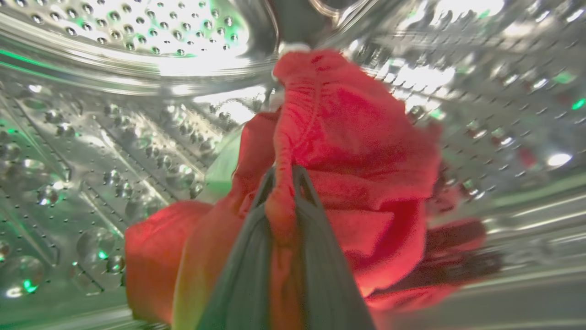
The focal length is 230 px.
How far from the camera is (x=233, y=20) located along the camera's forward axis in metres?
0.271

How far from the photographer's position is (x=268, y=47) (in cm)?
31.1

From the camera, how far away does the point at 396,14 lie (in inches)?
10.60

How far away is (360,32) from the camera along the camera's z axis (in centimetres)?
29.9

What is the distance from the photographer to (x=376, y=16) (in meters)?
0.282

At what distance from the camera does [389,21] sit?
0.277 m

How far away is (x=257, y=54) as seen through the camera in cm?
31.6

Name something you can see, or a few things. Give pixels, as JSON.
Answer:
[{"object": "perforated steel drum", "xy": [138, 115]}]
